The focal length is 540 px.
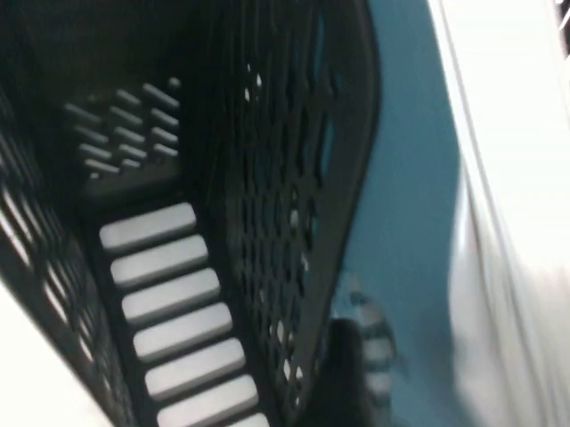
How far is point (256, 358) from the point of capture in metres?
0.360

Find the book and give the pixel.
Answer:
(401, 178)

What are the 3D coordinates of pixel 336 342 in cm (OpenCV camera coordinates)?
(1.0, 2.2, 9.8)

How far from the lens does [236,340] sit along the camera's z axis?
0.367 meters

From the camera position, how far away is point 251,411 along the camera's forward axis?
13.87 inches

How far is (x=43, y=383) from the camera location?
13.61 inches

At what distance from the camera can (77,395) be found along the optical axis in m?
0.348

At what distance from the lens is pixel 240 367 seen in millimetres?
361

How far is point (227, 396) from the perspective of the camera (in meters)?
0.353

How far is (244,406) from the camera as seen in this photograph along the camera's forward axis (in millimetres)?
353

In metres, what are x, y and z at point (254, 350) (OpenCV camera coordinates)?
(-0.018, 0.088, 0.361)
